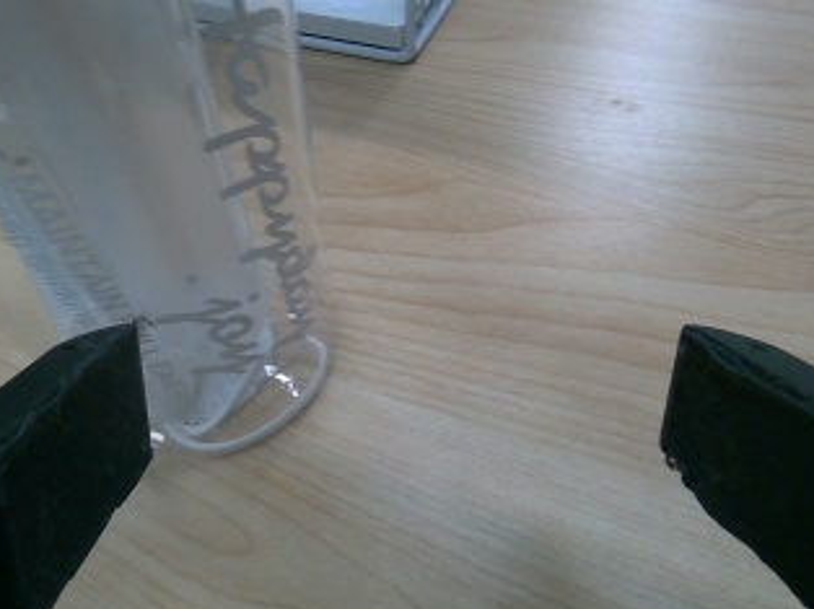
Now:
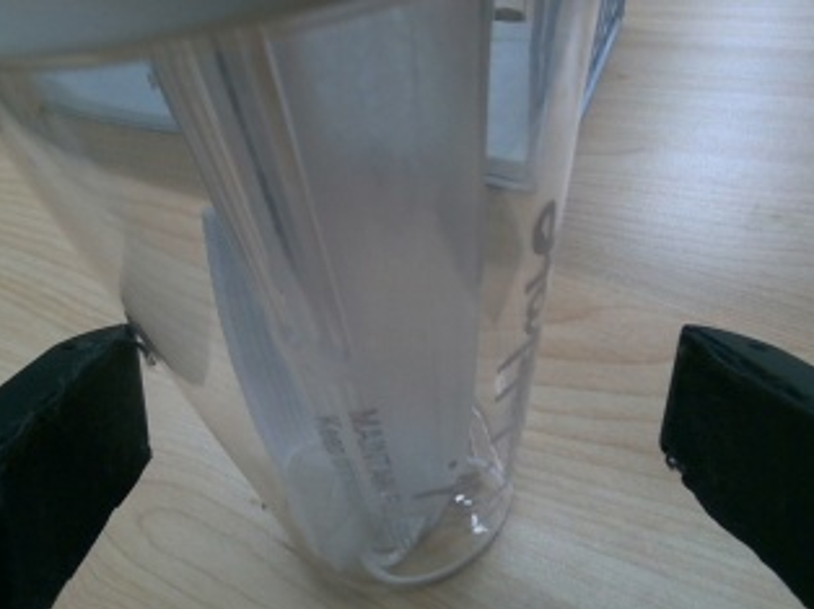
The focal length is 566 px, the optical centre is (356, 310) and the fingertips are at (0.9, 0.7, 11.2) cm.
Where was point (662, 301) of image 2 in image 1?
[498, 176]
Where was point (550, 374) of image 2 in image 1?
[381, 242]
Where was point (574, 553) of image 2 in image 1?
[391, 405]
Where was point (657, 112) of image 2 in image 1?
[522, 4]
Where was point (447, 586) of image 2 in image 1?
[266, 446]
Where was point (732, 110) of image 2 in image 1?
[592, 4]
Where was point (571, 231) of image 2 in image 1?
[422, 112]
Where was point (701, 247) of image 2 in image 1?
[541, 127]
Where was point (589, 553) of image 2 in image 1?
[408, 405]
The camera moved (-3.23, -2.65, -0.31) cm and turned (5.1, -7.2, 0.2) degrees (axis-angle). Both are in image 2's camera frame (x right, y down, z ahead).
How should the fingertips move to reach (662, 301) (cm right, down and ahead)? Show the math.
Match in image 1: (498, 176)
Lens distortion: small
Without the rotation = (498, 176) rotated by (-5.1, 7.2, -0.2) degrees = (573, 223)
Shift in x = 573 - 662 = -89 px
Pixels from centre = 573 - 356 = 217 px
Depth = (focal length * move right - pixels from centre * move ahead) / shift = (566 * (-3.23) - 217 * (-0.31)) / (-89) = (-1828.18 - (-67.27)) / (-89) = -1760.91 / (-89) = 19.8 cm
Right of the camera = (x - centre x) * depth / focal length = (662 - 356) * 19.8 / 566 = 10.7 cm
Down from the camera = (y - centre y) * depth / focal length = (301 - 310) * 19.8 / 566 = -0.3 cm
From the fingertips = (right, down, depth) - fingertips = (10.7, -0.3, 19.8) - (0.9, 0.7, 11.2) = (9.8, -1.0, 8.6) cm
Would closing now pinch that exact spot? no
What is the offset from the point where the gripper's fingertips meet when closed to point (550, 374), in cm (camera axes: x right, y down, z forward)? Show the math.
Match in image 1: (381, 242)
Lens distortion: small
Without the rotation = (381, 242) rotated by (-5.1, 7.2, -0.2) degrees = (453, 292)
Shift in x = 453 - 550 = -97 px
Pixels from centre = 453 - 356 = 97 px
Depth = (focal length * move right - pixels from centre * move ahead) / shift = (566 * (-3.23) - 97 * (-0.31)) / (-97) = (-1828.18 - (-30.07)) / (-97) = -1798.11 / (-97) = 18.5 cm
Right of the camera = (x - centre x) * depth / focal length = (550 - 356) * 18.5 / 566 = 6.3 cm
Down from the camera = (y - centre y) * depth / focal length = (374 - 310) * 18.5 / 566 = 2.1 cm
From the fingertips = (right, down, depth) - fingertips = (6.3, 2.1, 18.5) - (0.9, 0.7, 11.2) = (5.4, 1.4, 7.3) cm
Would closing now pinch that exact spot? no
